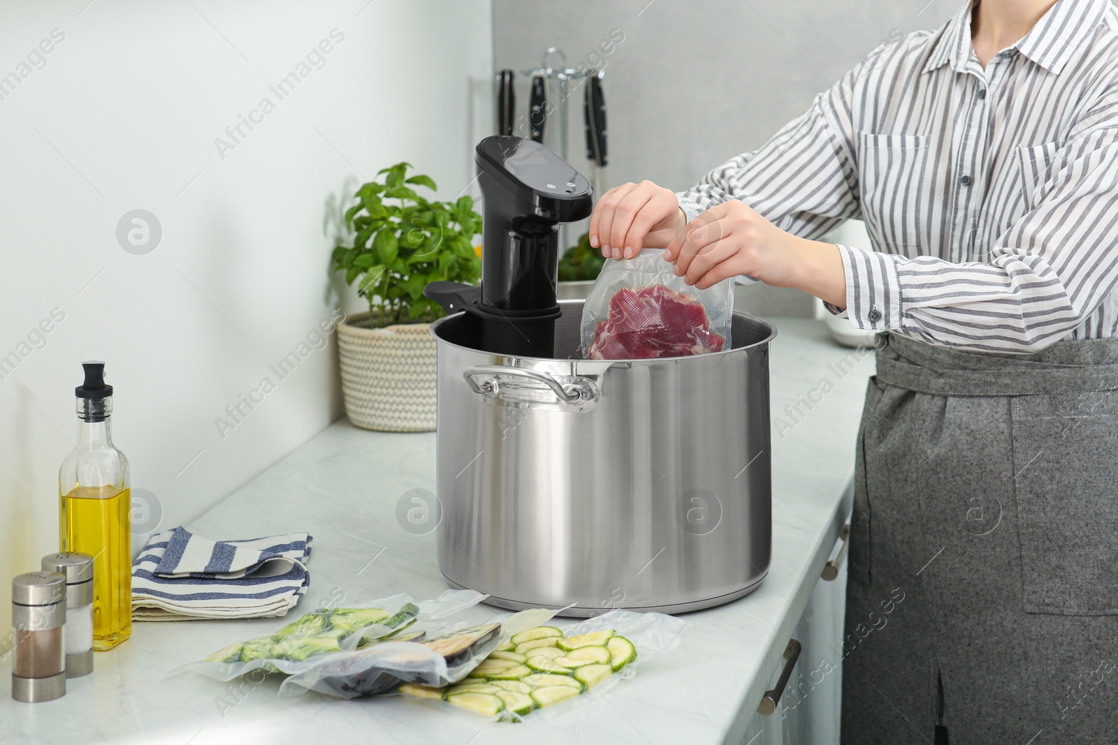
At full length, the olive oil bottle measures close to 0.9 feet.
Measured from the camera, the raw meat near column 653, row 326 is 5.5 feet away.
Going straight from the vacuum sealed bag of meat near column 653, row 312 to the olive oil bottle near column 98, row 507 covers 2.0 feet.
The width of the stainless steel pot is 1.1 feet.
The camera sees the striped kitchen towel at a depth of 5.6 feet.
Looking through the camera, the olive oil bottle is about 5.1 feet away.
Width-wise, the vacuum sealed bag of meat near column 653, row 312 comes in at 0.5 feet.
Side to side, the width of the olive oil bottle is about 0.2 feet.
